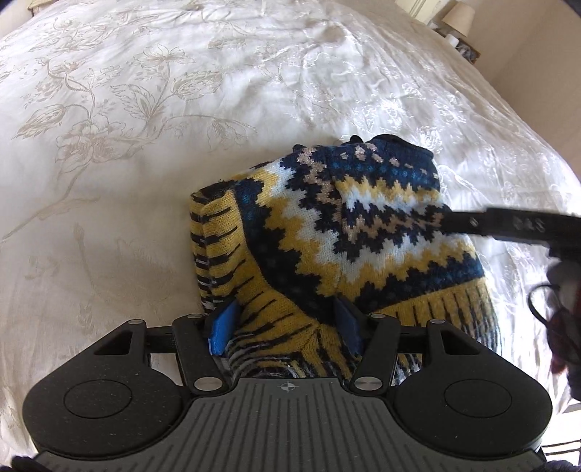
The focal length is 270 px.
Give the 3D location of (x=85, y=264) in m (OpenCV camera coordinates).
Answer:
(-0.122, 0.013, 0.129)

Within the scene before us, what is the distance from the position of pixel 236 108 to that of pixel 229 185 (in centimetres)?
11.4

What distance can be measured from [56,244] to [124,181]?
67 millimetres

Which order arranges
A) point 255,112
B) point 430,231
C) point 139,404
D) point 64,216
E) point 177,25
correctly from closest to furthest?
1. point 139,404
2. point 64,216
3. point 430,231
4. point 255,112
5. point 177,25

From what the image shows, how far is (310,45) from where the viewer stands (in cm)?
34.5

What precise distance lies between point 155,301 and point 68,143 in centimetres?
16.1

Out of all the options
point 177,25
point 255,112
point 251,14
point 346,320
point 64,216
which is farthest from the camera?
point 251,14

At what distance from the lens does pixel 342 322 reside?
122mm

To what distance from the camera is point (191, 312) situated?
14.0cm

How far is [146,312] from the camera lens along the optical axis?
0.425ft

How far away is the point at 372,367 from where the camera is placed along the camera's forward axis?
0.067 metres

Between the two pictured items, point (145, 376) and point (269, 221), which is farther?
point (269, 221)

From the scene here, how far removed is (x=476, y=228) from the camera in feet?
0.557

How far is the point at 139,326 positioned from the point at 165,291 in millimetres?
58

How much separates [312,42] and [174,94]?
0.284 meters

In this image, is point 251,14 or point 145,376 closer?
point 145,376

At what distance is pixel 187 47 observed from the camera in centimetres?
25.6

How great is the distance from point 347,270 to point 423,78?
0.551 metres

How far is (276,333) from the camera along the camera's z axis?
13.4 centimetres

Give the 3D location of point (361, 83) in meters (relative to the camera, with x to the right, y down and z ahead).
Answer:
(0.105, -0.227, 0.327)

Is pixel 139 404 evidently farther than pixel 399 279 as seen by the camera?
No

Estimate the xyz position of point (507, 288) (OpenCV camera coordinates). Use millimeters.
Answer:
(256, 54, 236)

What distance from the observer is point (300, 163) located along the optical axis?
17.6cm
